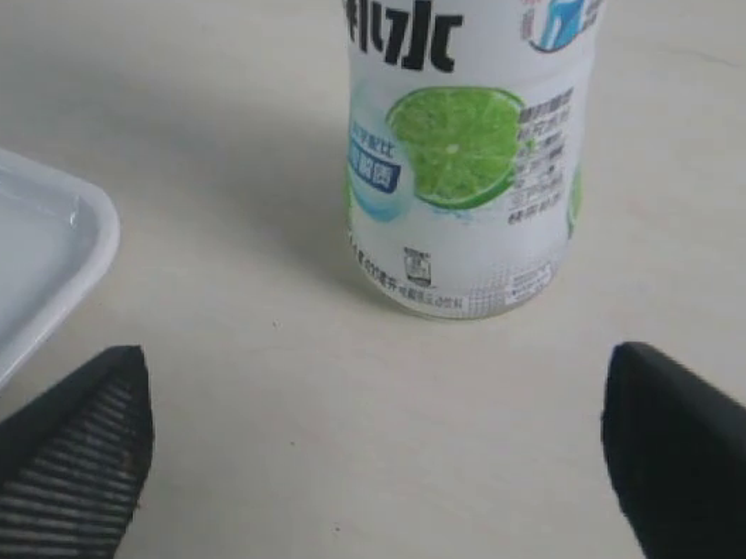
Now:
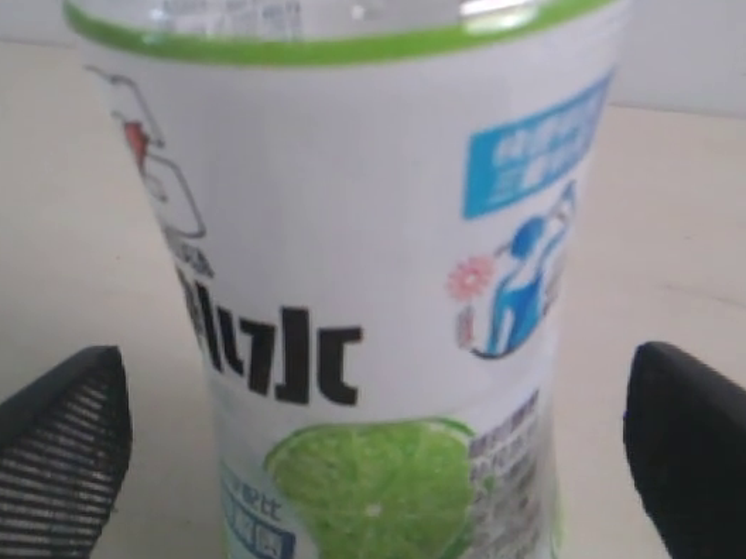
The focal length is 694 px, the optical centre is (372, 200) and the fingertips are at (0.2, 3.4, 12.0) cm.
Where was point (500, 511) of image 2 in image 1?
[535, 168]
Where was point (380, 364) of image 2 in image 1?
[471, 44]
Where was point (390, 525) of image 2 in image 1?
[462, 161]
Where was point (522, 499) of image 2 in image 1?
[551, 165]
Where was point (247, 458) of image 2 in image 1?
[375, 115]
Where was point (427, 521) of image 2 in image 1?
[485, 162]
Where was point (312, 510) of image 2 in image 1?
[414, 147]
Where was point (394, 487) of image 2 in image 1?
[468, 134]
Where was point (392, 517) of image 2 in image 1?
[463, 155]
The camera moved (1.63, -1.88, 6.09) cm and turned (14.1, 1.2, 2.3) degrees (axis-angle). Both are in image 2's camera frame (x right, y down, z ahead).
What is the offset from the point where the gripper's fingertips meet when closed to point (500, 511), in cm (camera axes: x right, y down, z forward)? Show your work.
In image 1: (535, 168)
Lens distortion: small
Corrected for the turn = (535, 168) rotated by (-14.1, -1.2, -2.3) degrees = (525, 334)
Shift in y = 334 - 511 = -177 px
Pixels from centre = 334 - 200 = 134 px
Depth = (focal length * move down - pixels from centre * move ahead) / shift = (694 * (-1.88) - 134 * 6.09) / (-177) = (-1304.72 - 816.06) / (-177) = -2120.78 / (-177) = 12.0 cm
Right of the camera = (x - centre x) * depth / focal length = (500 - 372) * 12.0 / 694 = 2.2 cm
Down from the camera = (y - centre y) * depth / focal length = (511 - 200) * 12.0 / 694 = 5.4 cm
From the fingertips = (right, down, depth) - fingertips = (2.2, 5.4, 12.0) - (0.2, 3.4, 12.0) = (2.0, 2.0, 0.0) cm
If I closed now, would that point be between the fingertips? maybe
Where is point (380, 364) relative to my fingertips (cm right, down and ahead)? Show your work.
In image 1: (471, 44)
Lens distortion: small
Corrected for the turn = (471, 44) rotated by (-14.1, -1.2, -2.3) degrees = (451, 214)
Shift in y = 214 - 364 = -150 px
Pixels from centre = 214 - 200 = 14 px
Depth = (focal length * move down - pixels from centre * move ahead) / shift = (694 * (-1.88) - 14 * 6.09) / (-150) = (-1304.72 - 85.26) / (-150) = -1389.98 / (-150) = 9.3 cm
Right of the camera = (x - centre x) * depth / focal length = (380 - 372) * 9.3 / 694 = 0.1 cm
Down from the camera = (y - centre y) * depth / focal length = (364 - 200) * 9.3 / 694 = 2.2 cm
From the fingertips = (right, down, depth) - fingertips = (0.1, 2.2, 9.3) - (0.2, 3.4, 12.0) = (-0.1, -1.2, -2.7) cm
If I closed now, would that point be between the fingertips? no
